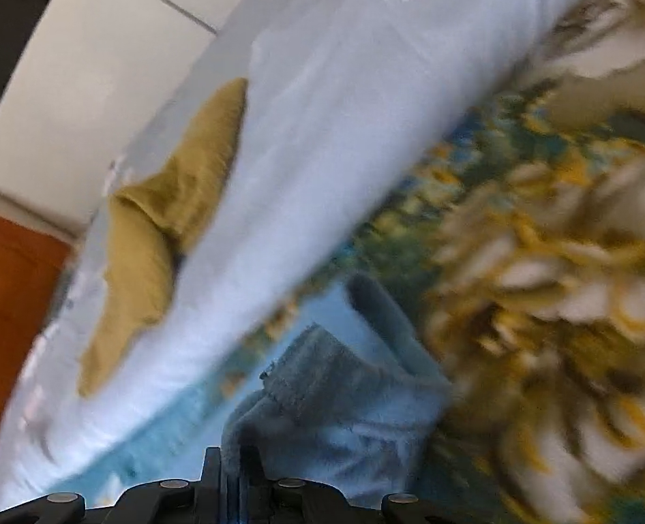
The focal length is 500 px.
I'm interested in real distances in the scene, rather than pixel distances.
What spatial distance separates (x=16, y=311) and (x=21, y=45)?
93.9 centimetres

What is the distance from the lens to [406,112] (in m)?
0.317

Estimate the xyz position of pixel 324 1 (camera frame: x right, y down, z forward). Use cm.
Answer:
(1.4, -29.3, 52.3)

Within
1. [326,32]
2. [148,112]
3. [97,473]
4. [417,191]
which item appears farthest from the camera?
[148,112]

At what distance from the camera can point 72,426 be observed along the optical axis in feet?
1.821

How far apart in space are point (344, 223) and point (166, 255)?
0.219 meters

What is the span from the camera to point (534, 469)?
174 millimetres

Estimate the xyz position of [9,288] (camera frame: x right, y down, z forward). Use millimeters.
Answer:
(-1018, 59, 1460)

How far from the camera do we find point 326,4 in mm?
513

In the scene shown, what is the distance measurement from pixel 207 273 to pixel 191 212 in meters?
0.105

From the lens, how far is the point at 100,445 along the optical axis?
0.520 m

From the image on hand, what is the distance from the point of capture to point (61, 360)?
2.537ft

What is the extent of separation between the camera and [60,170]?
1.816 metres

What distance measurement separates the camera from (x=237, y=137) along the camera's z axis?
54.0 cm

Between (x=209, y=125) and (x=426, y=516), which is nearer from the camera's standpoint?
(x=426, y=516)

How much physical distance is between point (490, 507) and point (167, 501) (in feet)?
0.471

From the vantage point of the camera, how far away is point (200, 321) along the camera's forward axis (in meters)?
0.409

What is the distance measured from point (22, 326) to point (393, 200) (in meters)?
1.468

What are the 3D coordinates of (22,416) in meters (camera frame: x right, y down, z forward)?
(-0.560, 0.280, 0.809)

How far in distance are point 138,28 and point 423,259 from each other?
1.547 m

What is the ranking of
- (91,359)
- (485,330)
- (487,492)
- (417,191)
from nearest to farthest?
(487,492) → (485,330) → (417,191) → (91,359)

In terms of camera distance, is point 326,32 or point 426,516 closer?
point 426,516

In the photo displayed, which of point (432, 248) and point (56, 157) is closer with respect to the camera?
point (432, 248)
